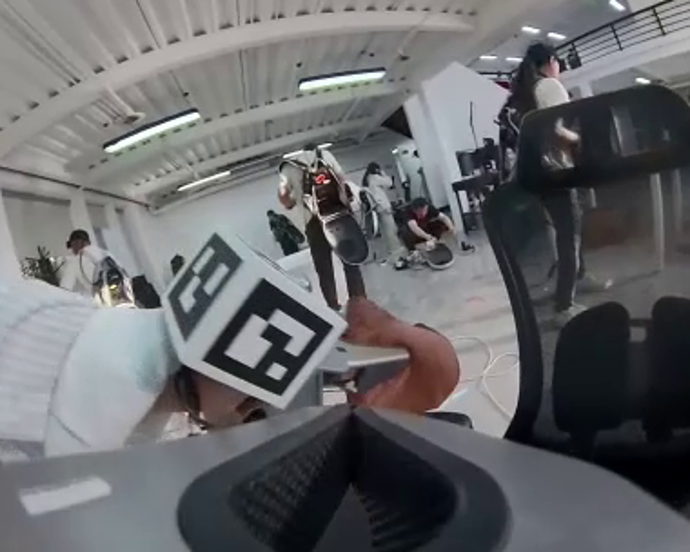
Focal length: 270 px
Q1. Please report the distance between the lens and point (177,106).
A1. 115.3 inches, roughly.

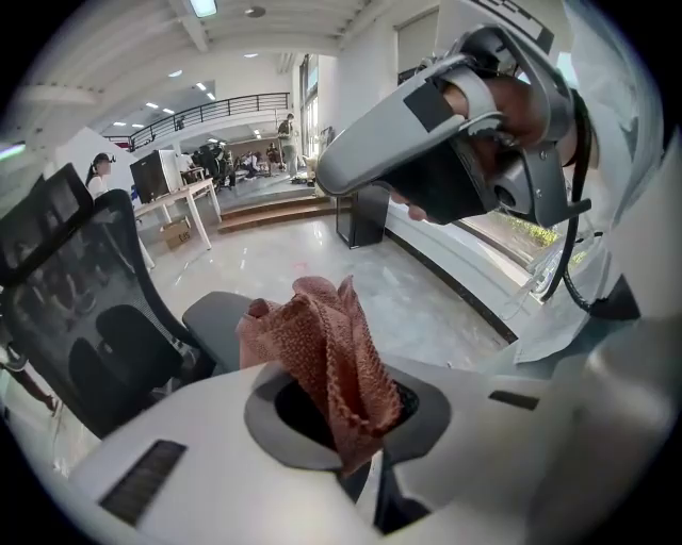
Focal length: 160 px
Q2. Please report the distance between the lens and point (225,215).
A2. 87.1 inches, roughly.

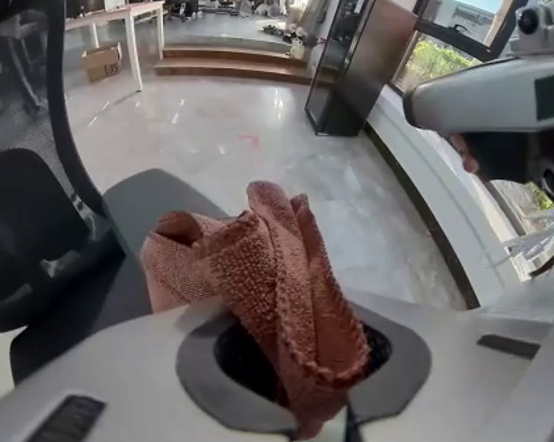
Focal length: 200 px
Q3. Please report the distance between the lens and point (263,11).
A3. 155.8 inches, roughly.

